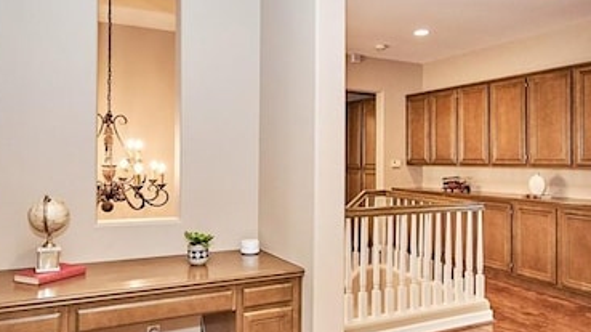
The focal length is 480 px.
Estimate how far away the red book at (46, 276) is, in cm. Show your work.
Endpoints: (13, 280), (86, 268)
Real span ≈ 33.9 cm
Apparent span = √((86 − 13)² + (280 − 268)²) = 74 px
Distance from the camera = focal length × real span ÷ apparent span = 480 × 33.9 ÷ 74 = 219.9 cm
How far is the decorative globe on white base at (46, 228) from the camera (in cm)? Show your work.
Endpoints: (47, 195), (47, 272)
Real span ≈ 36.6 cm
Apparent span = 272 − 195 = 77 px
Distance from the camera = focal length × real span ÷ apparent span = 480 × 36.6 ÷ 77 = 228.2 cm
